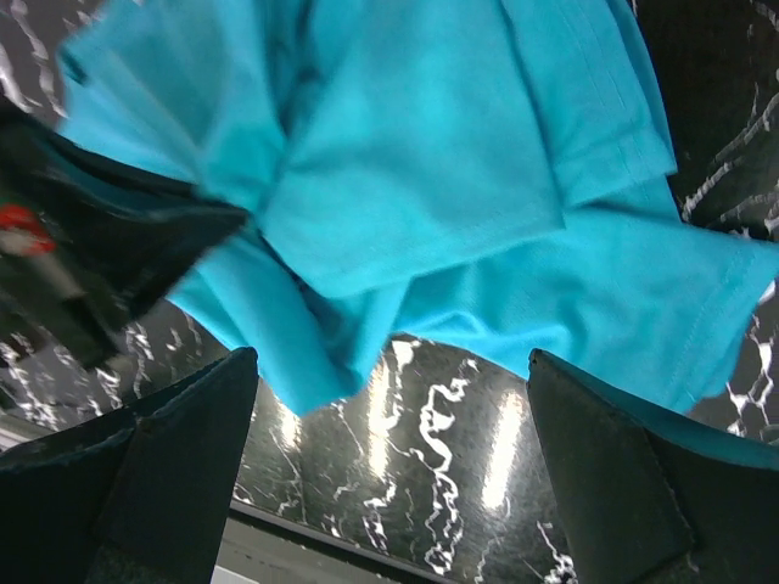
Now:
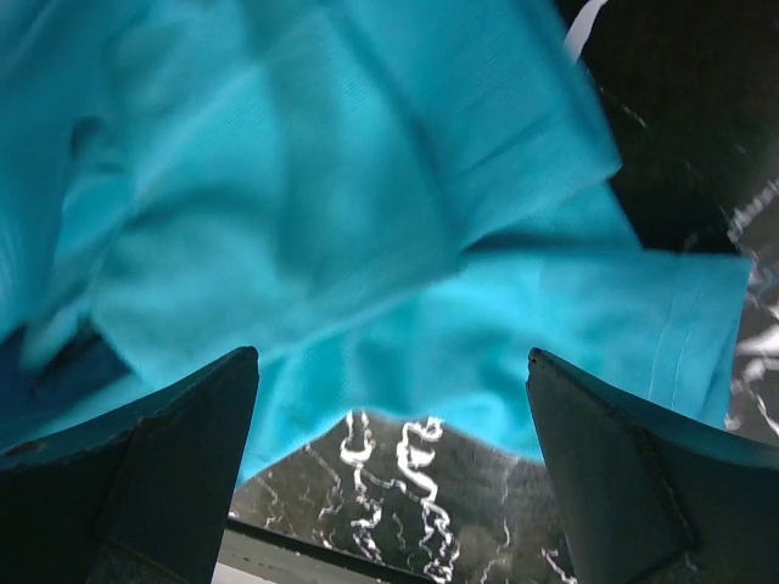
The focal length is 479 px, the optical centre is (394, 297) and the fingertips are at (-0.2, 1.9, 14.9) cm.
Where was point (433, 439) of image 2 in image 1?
[456, 400]
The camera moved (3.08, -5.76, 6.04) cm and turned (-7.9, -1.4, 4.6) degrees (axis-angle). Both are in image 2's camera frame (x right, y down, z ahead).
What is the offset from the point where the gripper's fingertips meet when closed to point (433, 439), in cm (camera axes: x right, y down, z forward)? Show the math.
Match in image 1: (456, 400)
Lens distortion: small
Corrected for the turn = (456, 400) rotated by (7.9, 1.4, -4.6) degrees = (472, 327)
Shift in y = 327 - 439 = -112 px
Pixels from centre = 327 - 297 = 30 px
Depth = (focal length * move down - pixels from centre * move ahead) / shift = (479 * (-5.76) - 30 * 6.04) / (-112) = (-2759.04 - 181.2) / (-112) = -2940.24 / (-112) = 26.3 cm
Right of the camera = (x - centre x) * depth / focal length = (433 - 394) * 26.3 / 479 = 2.1 cm
Down from the camera = (y - centre y) * depth / focal length = (439 - 297) * 26.3 / 479 = 7.8 cm
Offset = (right, down, depth) - fingertips = (2.1, 7.8, 26.3) - (-0.2, 1.9, 14.9) = (2.3, 5.9, 11.4) cm
Would the fingertips close on that exact spot? no
